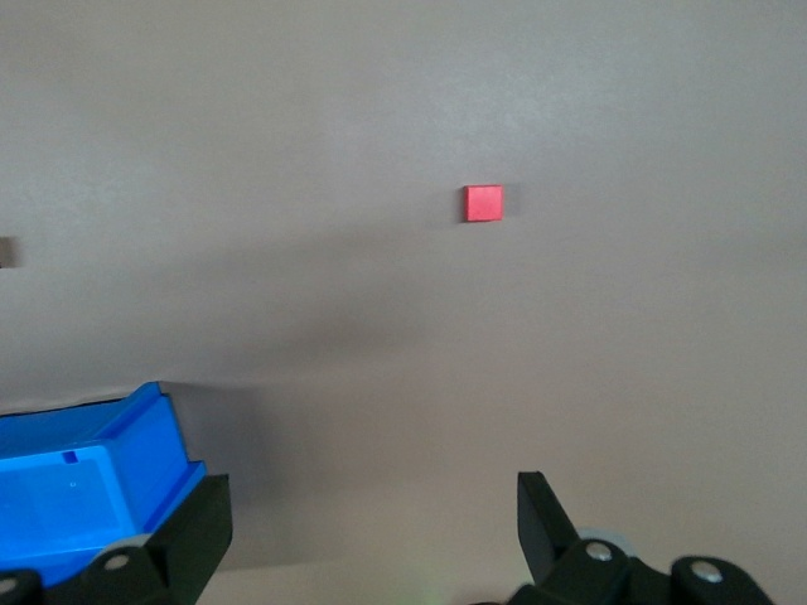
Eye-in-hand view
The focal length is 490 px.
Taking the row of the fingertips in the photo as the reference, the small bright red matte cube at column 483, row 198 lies above it.
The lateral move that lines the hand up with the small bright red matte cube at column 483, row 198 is 93 mm right.
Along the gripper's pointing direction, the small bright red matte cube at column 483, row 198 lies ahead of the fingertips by 356 mm.
